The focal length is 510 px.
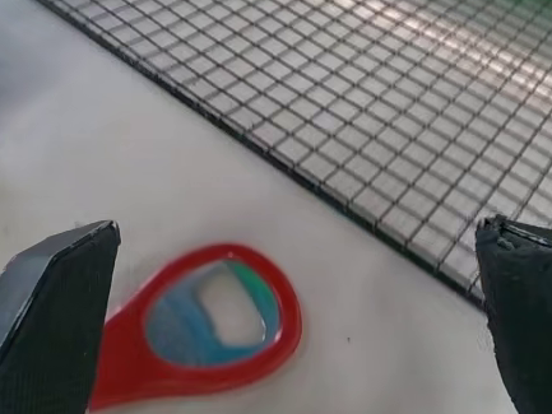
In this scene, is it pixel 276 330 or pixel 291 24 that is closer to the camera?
pixel 276 330

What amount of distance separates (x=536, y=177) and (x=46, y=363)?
211 mm

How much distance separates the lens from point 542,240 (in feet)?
0.274

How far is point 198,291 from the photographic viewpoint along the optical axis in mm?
157

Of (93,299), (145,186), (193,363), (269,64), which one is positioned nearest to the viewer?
(93,299)

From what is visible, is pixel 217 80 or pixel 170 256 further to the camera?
pixel 217 80

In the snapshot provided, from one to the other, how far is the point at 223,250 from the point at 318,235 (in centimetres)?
3.7

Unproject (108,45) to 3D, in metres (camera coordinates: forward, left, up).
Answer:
(0.230, 0.078, 0.076)

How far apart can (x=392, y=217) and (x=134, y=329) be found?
0.102 meters

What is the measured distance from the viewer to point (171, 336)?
146 millimetres

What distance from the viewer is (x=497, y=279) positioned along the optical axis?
0.094 metres

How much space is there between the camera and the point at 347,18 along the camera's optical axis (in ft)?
0.911

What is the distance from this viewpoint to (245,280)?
16.2 centimetres

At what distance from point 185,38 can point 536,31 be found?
203 millimetres

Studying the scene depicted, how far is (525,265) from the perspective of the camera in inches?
3.30

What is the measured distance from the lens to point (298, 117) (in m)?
0.220

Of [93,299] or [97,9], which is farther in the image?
[97,9]

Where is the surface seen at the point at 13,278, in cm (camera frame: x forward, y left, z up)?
(7.0, 3.8, -1.0)

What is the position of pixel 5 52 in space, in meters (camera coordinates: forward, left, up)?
(0.218, 0.122, 0.070)

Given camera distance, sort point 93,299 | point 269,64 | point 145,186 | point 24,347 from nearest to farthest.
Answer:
point 24,347 → point 93,299 → point 145,186 → point 269,64

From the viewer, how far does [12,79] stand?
20.8 centimetres

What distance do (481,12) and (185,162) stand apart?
214mm

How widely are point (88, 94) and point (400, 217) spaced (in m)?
0.139
